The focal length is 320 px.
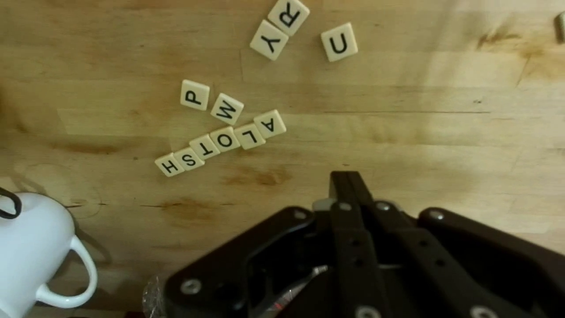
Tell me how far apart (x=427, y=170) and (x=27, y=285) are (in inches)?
13.08

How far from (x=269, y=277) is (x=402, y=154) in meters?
0.179

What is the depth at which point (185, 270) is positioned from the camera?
9.2cm

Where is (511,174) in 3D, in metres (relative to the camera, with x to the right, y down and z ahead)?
(0.180, 0.011, 0.258)

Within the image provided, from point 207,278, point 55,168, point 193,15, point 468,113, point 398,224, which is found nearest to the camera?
point 207,278

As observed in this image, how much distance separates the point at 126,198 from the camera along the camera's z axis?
0.300m

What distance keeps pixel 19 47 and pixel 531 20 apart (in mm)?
323

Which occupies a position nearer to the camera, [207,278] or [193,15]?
[207,278]

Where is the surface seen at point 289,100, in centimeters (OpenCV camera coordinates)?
(0.3, -4.3, 23.0)

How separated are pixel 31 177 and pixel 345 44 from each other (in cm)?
29.3

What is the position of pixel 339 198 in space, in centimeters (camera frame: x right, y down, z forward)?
(2.3, 1.6, 13.8)

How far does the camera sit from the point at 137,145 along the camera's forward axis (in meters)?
0.263

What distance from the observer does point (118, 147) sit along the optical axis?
0.868 feet

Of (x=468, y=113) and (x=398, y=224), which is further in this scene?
(x=468, y=113)

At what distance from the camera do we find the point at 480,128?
234mm

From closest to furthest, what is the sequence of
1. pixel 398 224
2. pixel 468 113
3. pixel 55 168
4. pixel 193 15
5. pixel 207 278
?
pixel 207 278 < pixel 398 224 < pixel 193 15 < pixel 468 113 < pixel 55 168

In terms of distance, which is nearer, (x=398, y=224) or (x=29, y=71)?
(x=398, y=224)

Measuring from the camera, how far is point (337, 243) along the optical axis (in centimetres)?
9.7

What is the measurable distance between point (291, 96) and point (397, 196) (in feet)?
0.428

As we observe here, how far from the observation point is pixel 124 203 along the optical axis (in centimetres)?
30.5

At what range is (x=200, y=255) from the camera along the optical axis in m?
0.348

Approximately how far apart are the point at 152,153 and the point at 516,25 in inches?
10.51

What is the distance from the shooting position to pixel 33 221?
27.8 cm
